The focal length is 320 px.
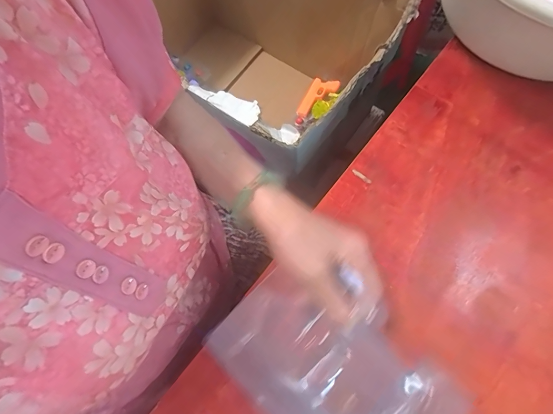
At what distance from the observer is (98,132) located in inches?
7.95

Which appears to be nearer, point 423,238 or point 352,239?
point 352,239

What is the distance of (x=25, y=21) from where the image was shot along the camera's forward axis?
0.17m

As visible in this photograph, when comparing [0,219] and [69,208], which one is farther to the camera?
[69,208]

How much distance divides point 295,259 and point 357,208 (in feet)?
0.40

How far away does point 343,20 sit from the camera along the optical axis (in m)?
0.63

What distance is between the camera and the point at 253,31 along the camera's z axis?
0.83m

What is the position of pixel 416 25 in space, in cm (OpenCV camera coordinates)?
(44.7, -58.0, 102.5)

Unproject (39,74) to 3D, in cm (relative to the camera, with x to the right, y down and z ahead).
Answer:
(-12.9, -7.2, 17.0)

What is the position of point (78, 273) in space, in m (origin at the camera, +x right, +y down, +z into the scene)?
(-0.133, 0.045, 0.211)

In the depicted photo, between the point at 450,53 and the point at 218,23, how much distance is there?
642mm

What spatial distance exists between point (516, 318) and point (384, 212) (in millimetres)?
155

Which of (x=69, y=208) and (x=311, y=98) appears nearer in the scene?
(x=69, y=208)

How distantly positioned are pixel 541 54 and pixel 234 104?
364 millimetres

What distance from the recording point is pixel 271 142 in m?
0.45

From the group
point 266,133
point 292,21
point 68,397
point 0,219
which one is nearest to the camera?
point 0,219

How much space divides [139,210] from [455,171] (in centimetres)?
33.3

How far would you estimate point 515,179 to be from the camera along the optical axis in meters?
0.36

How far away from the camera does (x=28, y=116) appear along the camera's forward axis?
6.53 inches

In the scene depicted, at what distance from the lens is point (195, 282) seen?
0.36m

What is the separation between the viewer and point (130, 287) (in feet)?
0.80

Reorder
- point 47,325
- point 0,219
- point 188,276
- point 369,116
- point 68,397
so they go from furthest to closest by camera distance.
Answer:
point 369,116
point 188,276
point 68,397
point 47,325
point 0,219

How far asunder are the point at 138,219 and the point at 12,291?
8.7cm
